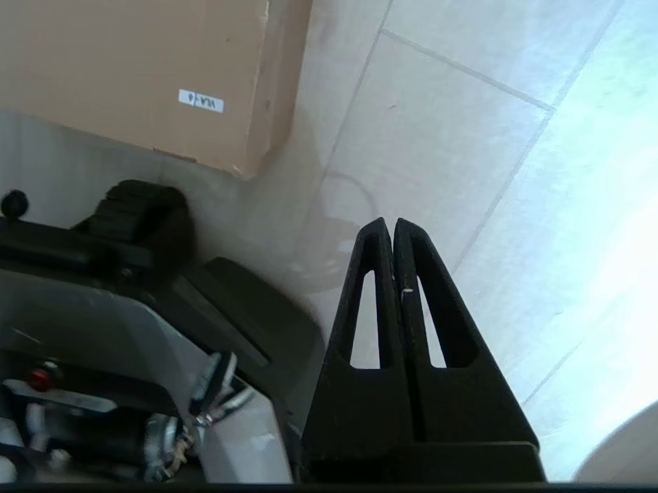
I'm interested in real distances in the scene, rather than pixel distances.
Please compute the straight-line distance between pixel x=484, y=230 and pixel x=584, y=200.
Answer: Just about 0.118 m.
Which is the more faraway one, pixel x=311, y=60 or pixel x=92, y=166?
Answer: pixel x=92, y=166
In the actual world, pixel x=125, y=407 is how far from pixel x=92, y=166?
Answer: ~0.329 m
